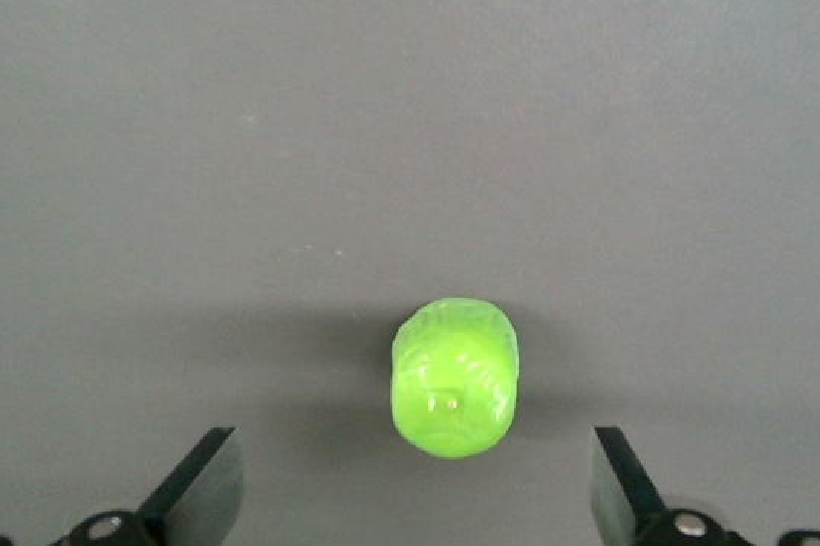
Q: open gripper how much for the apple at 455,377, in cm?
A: 6.0 cm wide.
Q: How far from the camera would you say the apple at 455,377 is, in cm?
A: The depth is 26.4 cm.
